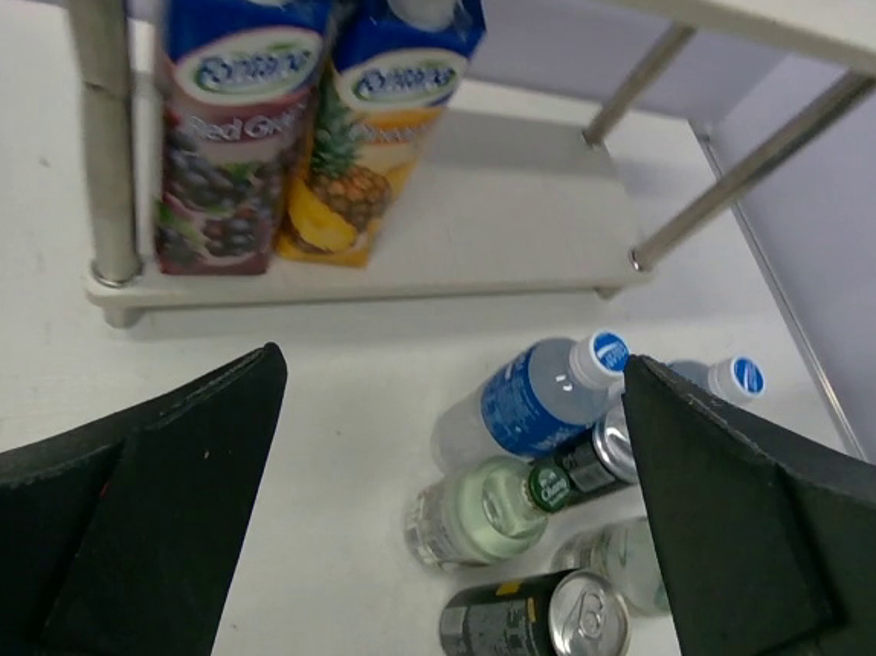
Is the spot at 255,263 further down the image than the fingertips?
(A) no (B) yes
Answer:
A
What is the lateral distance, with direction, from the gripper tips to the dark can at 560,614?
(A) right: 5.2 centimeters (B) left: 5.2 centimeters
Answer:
A
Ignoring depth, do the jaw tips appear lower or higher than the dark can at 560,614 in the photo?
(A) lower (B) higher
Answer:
B
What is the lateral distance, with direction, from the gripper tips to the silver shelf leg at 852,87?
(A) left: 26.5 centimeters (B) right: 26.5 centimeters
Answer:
B
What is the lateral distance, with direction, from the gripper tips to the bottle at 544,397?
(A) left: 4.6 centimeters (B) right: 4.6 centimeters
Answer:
B
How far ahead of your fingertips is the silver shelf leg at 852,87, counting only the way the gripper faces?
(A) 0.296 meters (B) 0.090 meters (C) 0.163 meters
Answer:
A
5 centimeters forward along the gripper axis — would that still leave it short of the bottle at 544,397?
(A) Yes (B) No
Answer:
A
